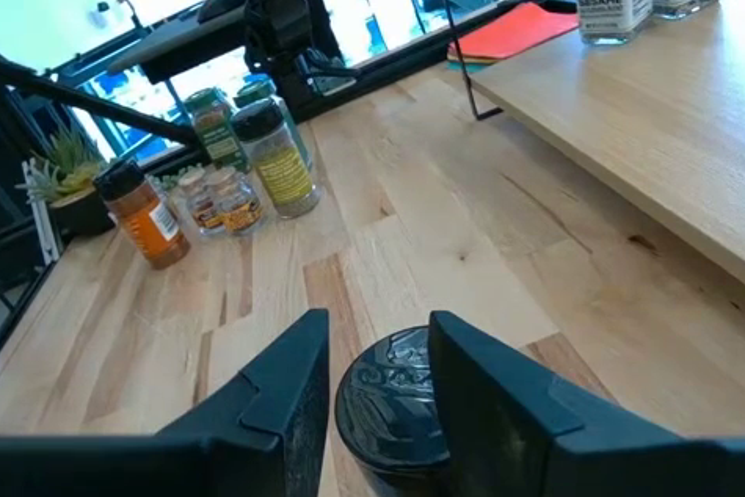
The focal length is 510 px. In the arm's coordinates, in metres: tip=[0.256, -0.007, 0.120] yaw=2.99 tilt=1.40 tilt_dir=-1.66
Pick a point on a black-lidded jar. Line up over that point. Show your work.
Black-lidded jar: at (385, 406)
Where the gripper would land: (415, 406)
Error right in the image ~ -0.008 m
Error up in the image ~ 0.003 m
Image right, in the arm's axes = (cos(yaw), sin(yaw)) = (cos(2.99), sin(2.99)) = (-0.989, 0.151)
Image up, in the arm's axes = (-sin(yaw), cos(yaw)) = (-0.151, -0.989)
Move = error right * image right + error up * image up = -0.008 * (-0.989, 0.151) + 0.003 * (-0.151, -0.989) = (0.007, -0.004) m
Goal = tip + move = (0.256, -0.007) + (0.007, -0.004) = (0.263, -0.011) m
Length of the move = sqrt(0.007**2 + (-0.004)**2) = 0.008 m
Lined up before moving (within 0.02 m)? 0.008 < 0.02, so yes
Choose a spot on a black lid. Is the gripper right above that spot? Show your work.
Black lid: at (256, 121)
Where the gripper would land: (415, 406)
Error right in the image ~ -0.095 m
Error up in the image ~ 0.343 m
Image right, in the arm's axes = (cos(yaw), sin(yaw)) = (cos(2.99), sin(2.99)) = (-0.989, 0.151)
Image up, in the arm's axes = (-sin(yaw), cos(yaw)) = (-0.151, -0.989)
Move = error right * image right + error up * image up = -0.095 * (-0.989, 0.151) + 0.343 * (-0.151, -0.989) = (0.042, -0.354) m
Goal = tip + move = (0.256, -0.007) + (0.042, -0.354) = (0.298, -0.361) m
Length of the move = sqrt(0.042**2 + (-0.354)**2) = 0.356 m
Lined up (within 0.02 m)? 0.356 >= 0.02, so no
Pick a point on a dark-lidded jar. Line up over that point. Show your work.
Dark-lidded jar: at (141, 212)
Where the gripper would land: (415, 406)
Error right in the image ~ -0.230 m
Error up in the image ~ 0.336 m
Image right, in the arm's axes = (cos(yaw), sin(yaw)) = (cos(2.99), sin(2.99)) = (-0.989, 0.151)
Image up, in the arm's axes = (-sin(yaw), cos(yaw)) = (-0.151, -0.989)
Move = error right * image right + error up * image up = -0.230 * (-0.989, 0.151) + 0.336 * (-0.151, -0.989) = (0.177, -0.367) m
Goal = tip + move = (0.256, -0.007) + (0.177, -0.367) = (0.433, -0.374) m
Length of the move = sqrt(0.177**2 + (-0.367)**2) = 0.407 m
Lined up before moving (within 0.02 m)? 0.407 >= 0.02, so no
